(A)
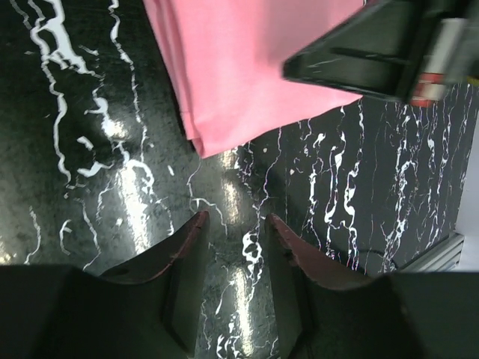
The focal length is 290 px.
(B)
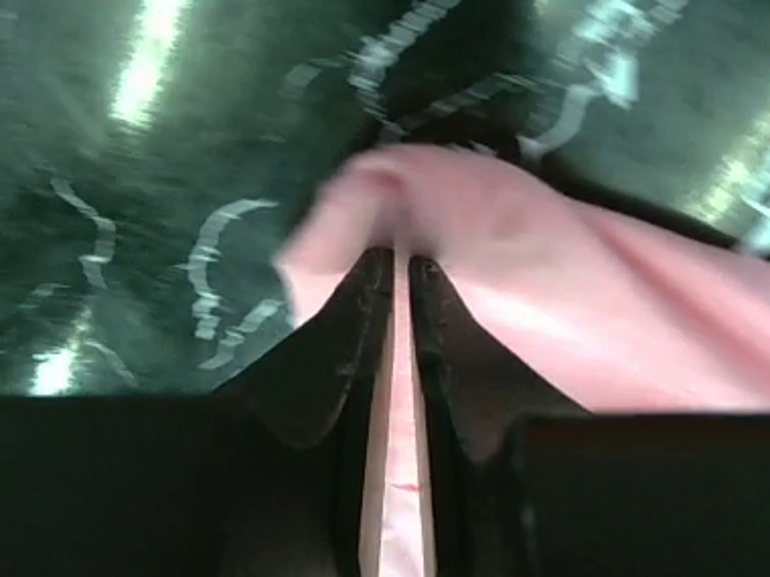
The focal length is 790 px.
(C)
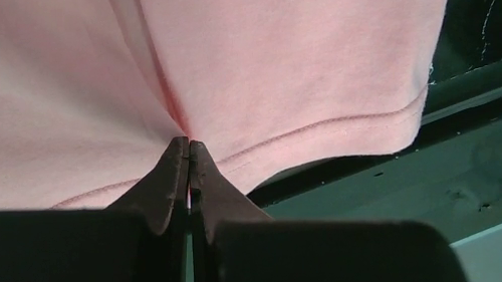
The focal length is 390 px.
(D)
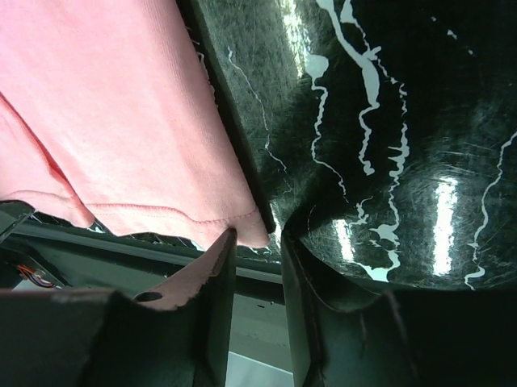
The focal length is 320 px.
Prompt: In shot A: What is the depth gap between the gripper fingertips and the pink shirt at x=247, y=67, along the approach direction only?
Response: 5.2 inches

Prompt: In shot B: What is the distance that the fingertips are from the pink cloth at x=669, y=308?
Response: 2.2 inches

